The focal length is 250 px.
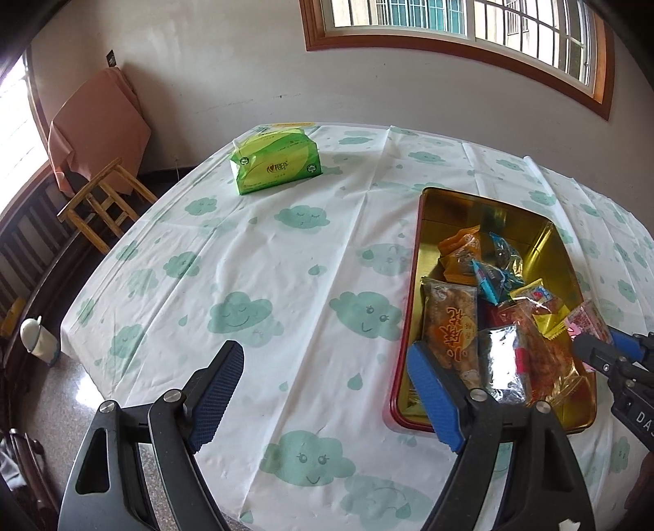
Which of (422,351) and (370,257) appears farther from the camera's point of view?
(370,257)

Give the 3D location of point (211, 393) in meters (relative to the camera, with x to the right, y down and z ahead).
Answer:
(-0.041, 0.041, 0.077)

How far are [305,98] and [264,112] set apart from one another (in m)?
0.279

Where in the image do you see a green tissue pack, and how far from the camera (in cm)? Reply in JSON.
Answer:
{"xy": [276, 165], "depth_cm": 34.4}

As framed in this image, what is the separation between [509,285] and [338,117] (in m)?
1.243

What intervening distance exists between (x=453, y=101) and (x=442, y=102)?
0.171ft

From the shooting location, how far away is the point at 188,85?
1.135 metres

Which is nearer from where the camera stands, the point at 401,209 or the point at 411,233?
the point at 411,233

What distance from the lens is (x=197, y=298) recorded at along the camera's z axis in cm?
25.0

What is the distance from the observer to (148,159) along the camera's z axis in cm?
177.0

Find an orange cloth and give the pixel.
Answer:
[97,122]

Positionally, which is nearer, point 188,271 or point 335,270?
point 335,270

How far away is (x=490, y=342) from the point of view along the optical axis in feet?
0.513

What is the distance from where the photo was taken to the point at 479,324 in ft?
0.588

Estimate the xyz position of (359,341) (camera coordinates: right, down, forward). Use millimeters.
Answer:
(29, 53, 205)

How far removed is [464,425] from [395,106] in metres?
1.274

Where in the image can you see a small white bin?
[39,341]

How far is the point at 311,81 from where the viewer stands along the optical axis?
0.986 meters

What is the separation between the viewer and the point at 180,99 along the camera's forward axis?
4.024 ft

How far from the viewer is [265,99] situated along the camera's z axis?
1.127 metres
